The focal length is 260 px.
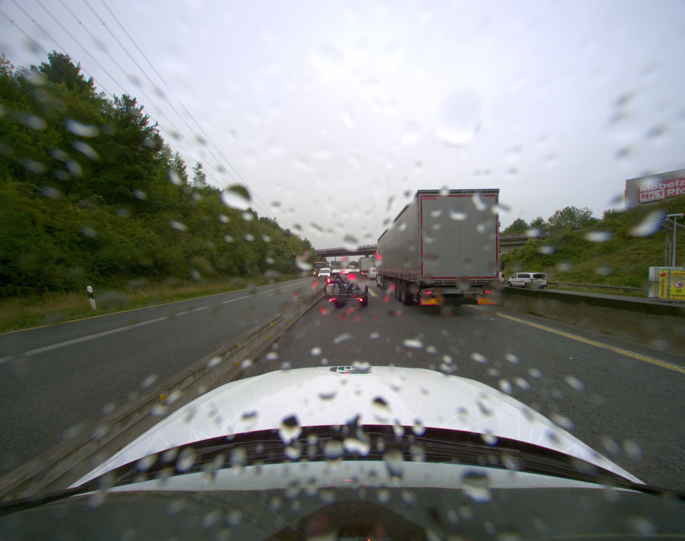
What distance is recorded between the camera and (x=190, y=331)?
6.56 metres

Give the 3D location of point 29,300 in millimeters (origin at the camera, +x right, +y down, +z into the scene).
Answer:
(-11996, 1163, 9669)

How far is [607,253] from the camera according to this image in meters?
34.1

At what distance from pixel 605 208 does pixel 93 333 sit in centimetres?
8066

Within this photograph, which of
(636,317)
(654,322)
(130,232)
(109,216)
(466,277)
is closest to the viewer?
(654,322)

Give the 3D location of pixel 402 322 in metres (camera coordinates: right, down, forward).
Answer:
(1.72, 1.65, 7.96)

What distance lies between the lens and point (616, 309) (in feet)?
19.6

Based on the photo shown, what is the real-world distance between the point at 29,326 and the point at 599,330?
15.2m

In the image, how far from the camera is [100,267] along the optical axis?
13297mm

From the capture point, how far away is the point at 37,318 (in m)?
7.83

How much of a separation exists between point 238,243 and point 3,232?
19.1 meters

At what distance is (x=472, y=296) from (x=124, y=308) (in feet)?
50.8

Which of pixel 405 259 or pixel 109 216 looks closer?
pixel 405 259

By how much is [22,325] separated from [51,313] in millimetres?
1238

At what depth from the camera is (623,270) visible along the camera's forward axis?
2817 centimetres

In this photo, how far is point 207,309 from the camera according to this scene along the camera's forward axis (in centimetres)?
1009

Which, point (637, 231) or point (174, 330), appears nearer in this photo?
point (174, 330)

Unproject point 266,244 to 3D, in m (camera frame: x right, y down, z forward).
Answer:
(-11.80, -3.56, 37.36)

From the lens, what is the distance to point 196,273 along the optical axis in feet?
71.3

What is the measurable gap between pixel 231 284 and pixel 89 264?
960 centimetres

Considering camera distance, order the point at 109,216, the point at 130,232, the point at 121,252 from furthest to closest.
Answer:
1. the point at 130,232
2. the point at 109,216
3. the point at 121,252

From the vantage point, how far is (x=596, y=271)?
31.2 metres

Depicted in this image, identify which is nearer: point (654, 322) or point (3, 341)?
point (654, 322)
